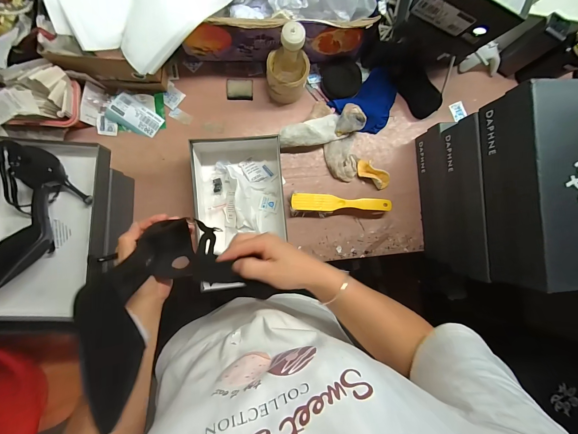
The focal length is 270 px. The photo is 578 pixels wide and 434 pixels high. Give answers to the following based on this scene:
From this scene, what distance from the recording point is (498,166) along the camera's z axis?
42.4cm

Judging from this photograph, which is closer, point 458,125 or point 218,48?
point 458,125

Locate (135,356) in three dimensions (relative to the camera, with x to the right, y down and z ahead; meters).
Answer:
(-0.139, 0.126, 0.241)

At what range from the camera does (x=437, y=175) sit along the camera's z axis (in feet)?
1.867

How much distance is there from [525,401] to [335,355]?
153 millimetres

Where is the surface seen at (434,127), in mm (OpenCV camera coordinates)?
(312, -191, 572)

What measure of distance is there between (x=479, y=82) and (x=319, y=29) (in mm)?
457

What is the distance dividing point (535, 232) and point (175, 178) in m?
0.649

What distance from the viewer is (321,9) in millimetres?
509

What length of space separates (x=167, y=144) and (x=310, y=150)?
323mm

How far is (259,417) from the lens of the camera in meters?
0.225

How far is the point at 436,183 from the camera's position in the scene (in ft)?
1.878

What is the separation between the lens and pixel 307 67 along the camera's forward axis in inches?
21.60

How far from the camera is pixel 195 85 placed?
0.602 meters

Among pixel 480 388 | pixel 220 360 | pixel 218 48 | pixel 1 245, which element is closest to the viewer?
pixel 480 388

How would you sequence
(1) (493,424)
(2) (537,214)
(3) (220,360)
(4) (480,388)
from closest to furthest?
1. (1) (493,424)
2. (4) (480,388)
3. (3) (220,360)
4. (2) (537,214)

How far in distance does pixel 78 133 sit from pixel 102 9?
0.247 metres

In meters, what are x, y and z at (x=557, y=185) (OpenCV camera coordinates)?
(0.391, -0.046, 0.388)

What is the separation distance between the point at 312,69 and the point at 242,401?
2.130 ft

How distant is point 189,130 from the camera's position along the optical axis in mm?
605

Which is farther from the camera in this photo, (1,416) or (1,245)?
(1,416)

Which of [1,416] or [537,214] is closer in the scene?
[537,214]

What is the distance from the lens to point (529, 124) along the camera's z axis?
37.2 centimetres
